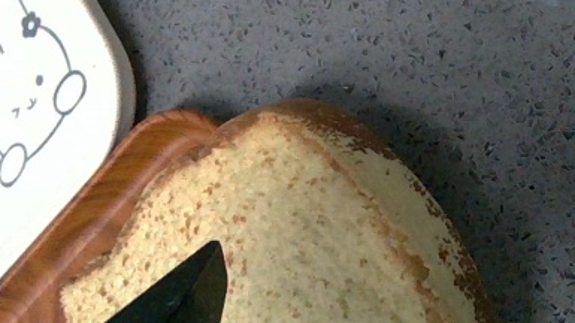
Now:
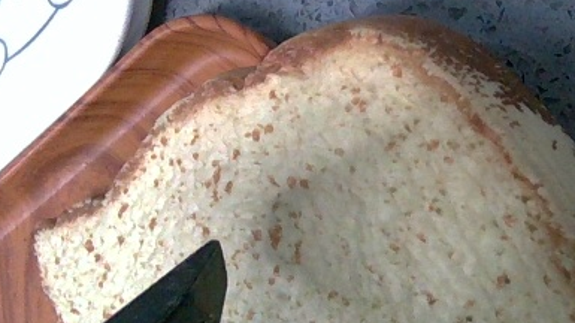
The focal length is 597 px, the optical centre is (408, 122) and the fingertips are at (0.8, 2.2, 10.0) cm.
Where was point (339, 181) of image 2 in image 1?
[264, 214]
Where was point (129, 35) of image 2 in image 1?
[119, 130]
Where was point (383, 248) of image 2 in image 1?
[294, 254]
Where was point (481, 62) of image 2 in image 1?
[343, 124]
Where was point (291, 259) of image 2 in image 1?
[240, 272]
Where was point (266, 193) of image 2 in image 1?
[220, 230]
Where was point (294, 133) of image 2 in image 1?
[233, 186]
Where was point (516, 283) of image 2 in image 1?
[370, 262]
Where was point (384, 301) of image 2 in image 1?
[299, 290]
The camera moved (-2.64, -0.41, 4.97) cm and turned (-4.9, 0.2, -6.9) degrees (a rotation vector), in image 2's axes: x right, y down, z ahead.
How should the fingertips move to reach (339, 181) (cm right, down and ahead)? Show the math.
Match in image 1: (264, 214)
Lens distortion: small
Without the rotation = (264, 214) rotated by (4.9, -0.2, 6.9) degrees = (256, 145)
Shift in x = 256 − 339 = -83 px
Pixels from centre = 256 − 408 = -152 px
Depth = (focal length × move right − pixels from centre × move ahead) / shift = (597 × (-2.64) − (-152) × 4.97) / (-83) = (-1576.08 − (-755.44)) / (-83) = -820.64 / (-83) = 9.9 cm
Right of the camera = (x − centre x) × depth / focal length = (339 − 408) × 9.9 / 597 = -1.1 cm
Down from the camera = (y − centre y) × depth / focal length = (181 − 122) × 9.9 / 597 = 1.0 cm
From the fingertips = (right, down, depth) − fingertips = (-1.1, 1.0, 9.9) − (0.8, 2.2, 10.0) = (-1.9, -1.2, -0.1) cm
If I closed now, would that point be between the fingertips? maybe
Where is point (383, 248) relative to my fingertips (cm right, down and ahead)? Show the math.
Match in image 1: (294, 254)
Lens distortion: small
Without the rotation = (294, 254) rotated by (4.9, -0.2, 6.9) degrees = (282, 187)
Shift in x = 282 − 383 = -101 px
Pixels from centre = 282 − 408 = -126 px
Depth = (focal length × move right − pixels from centre × move ahead) / shift = (597 × (-2.64) − (-126) × 4.97) / (-101) = (-1576.08 − (-626.22)) / (-101) = -949.86 / (-101) = 9.4 cm
Right of the camera = (x − centre x) × depth / focal length = (383 − 408) × 9.4 / 597 = -0.4 cm
Down from the camera = (y − centre y) × depth / focal length = (248 − 122) × 9.4 / 597 = 2.0 cm
From the fingertips = (right, down, depth) − fingertips = (-0.4, 2.0, 9.4) − (0.8, 2.2, 10.0) = (-1.2, -0.2, -0.6) cm
If I closed now, would that point be between the fingertips? yes
